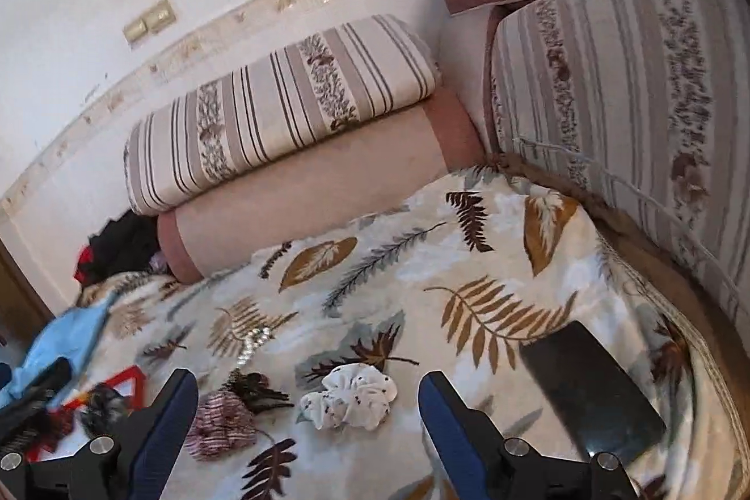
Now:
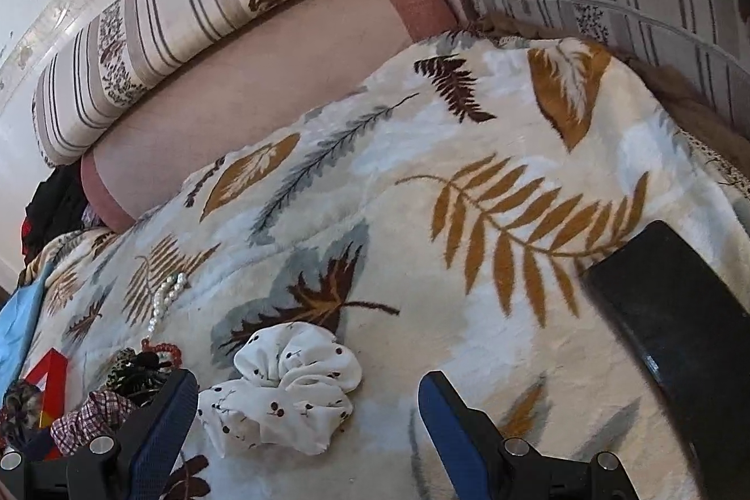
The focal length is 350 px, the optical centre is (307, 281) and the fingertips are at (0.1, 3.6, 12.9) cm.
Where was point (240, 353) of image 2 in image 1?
[327, 378]
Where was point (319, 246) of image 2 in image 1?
[372, 323]
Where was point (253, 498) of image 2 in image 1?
[328, 460]
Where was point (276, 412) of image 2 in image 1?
[357, 401]
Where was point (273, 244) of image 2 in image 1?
[340, 318]
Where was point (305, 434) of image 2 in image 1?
[369, 417]
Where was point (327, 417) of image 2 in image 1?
[380, 410]
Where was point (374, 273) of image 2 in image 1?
[406, 342]
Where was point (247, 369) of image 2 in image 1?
[330, 386]
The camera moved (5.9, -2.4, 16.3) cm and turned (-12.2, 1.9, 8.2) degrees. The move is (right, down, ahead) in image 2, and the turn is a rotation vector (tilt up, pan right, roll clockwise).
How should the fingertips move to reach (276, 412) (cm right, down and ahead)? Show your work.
In image 1: (357, 401)
Lens distortion: small
Corrected for the turn = (357, 401) rotated by (12.2, -1.9, -8.2) degrees = (354, 315)
Shift in y = 315 − 412 = -97 px
Pixels from centre = 315 − 281 = 34 px
Depth = (focal length × move down − pixels from centre × move ahead) / shift = (350 × (-2.4) − 34 × 16.3) / (-97) = (-840 − 554.2) / (-97) = -1394.2 / (-97) = 14.4 cm
Right of the camera ≈ -1.3 cm
Down from the camera ≈ 5.7 cm
From the fingertips = (right, down, depth) − fingertips = (-1.3, 5.7, 14.4) − (0.1, 3.6, 12.9) = (-1.4, 2.1, 1.5) cm
Is that point where the fingertips would close? no
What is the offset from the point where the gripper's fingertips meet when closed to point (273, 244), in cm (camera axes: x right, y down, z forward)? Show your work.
In image 1: (340, 318)
Lens distortion: small
Corrected for the turn = (340, 318) rotated by (12.2, -1.9, -8.2) degrees = (328, 239)
Shift in x = 328 − 273 = 55 px
Pixels from centre = 328 − 307 = 21 px
Depth = (focal length × move right − pixels from centre × move ahead) / shift = (350 × 5.9 − 21 × 16.3) / 55 = (2065 − 342.3) / 55 = 1722.7 / 55 = 31.3 cm
Right of the camera = (x − centre x) × depth / focal length = (273 − 307) × 31.3 / 350 = -3.0 cm
Down from the camera = (y − centre y) × depth / focal length = (244 − 281) × 31.3 / 350 = -3.3 cm
From the fingertips = (right, down, depth) − fingertips = (-3.0, -3.3, 31.3) − (0.1, 3.6, 12.9) = (-3.1, -6.9, 18.4) cm
Is that point where the fingertips would close? no
